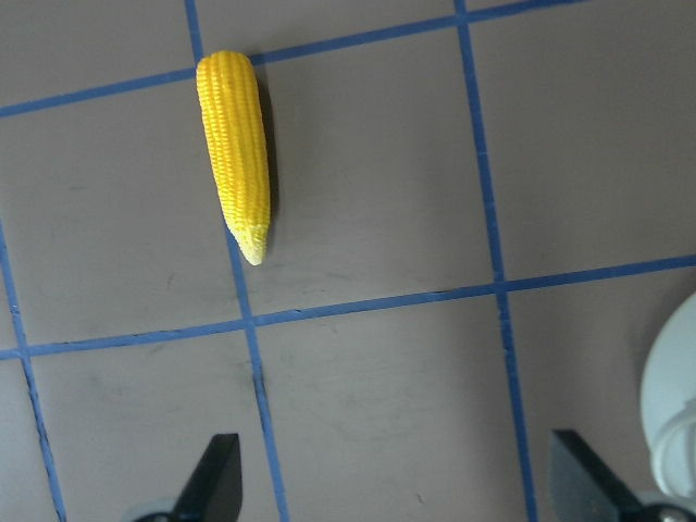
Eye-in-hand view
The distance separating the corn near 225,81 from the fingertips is 35.7 cm.
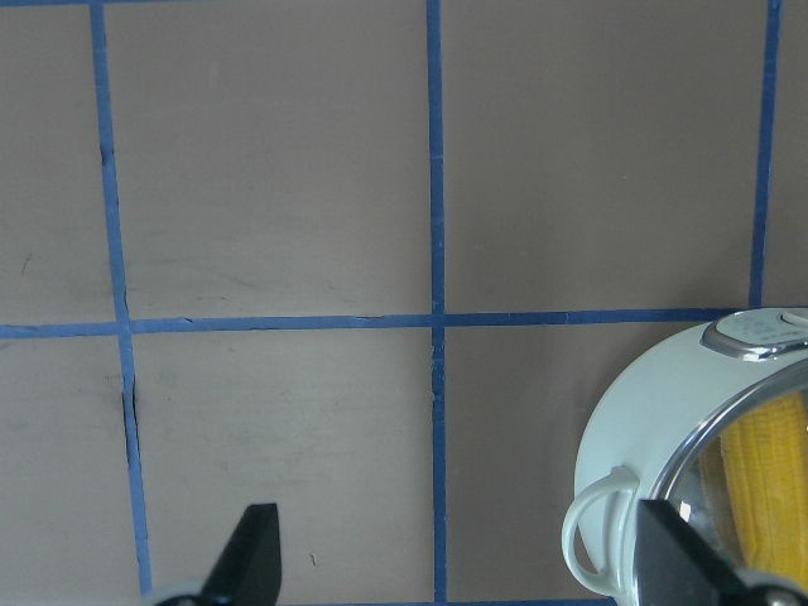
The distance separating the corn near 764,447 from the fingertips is 28.8 cm.
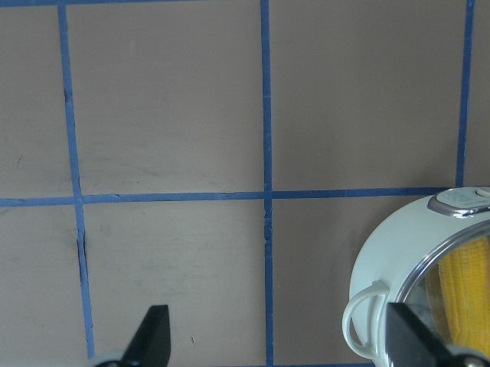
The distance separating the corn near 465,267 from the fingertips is 29.1 cm.
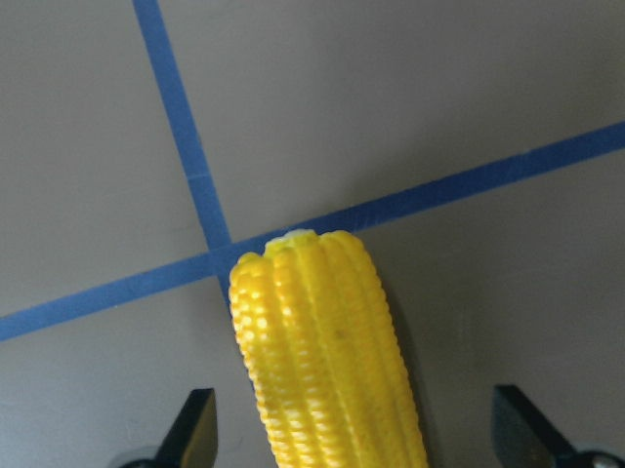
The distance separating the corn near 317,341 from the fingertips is 3.9 cm.
